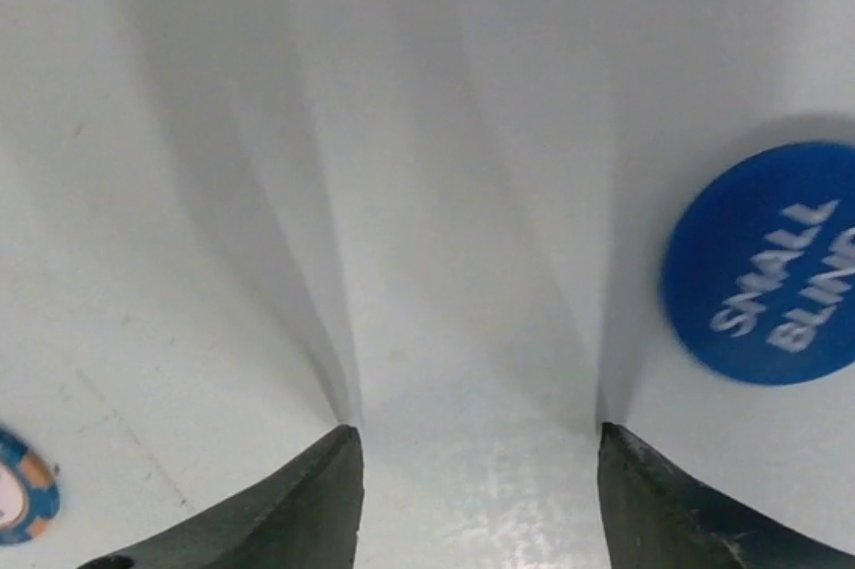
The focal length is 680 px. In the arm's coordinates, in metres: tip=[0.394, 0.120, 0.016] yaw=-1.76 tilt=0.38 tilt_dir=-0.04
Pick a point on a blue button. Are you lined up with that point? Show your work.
Blue button: at (792, 269)
Spot straight below the gripper: (480, 431)
Offset right in the image ≈ 0.058 m
Offset up in the image ≈ 0.042 m
Image right, in the arm's axes = (cos(yaw), sin(yaw)) = (cos(-1.76), sin(-1.76)) = (-0.188, -0.982)
Image up, in the arm's axes = (-sin(yaw), cos(yaw)) = (0.982, -0.188)
Move = offset right × image right + offset up × image up = 0.058 × (-0.188, -0.982) + 0.042 × (0.982, -0.188) = (0.030, -0.065) m
New position = tip + move = (0.394, 0.120) + (0.030, -0.065) = (0.424, 0.055) m
Length of the move = √(0.030² + (-0.065)²) = 0.072 m
Lined up (within 0.02 m)? 0.072 ≥ 0.02, so no
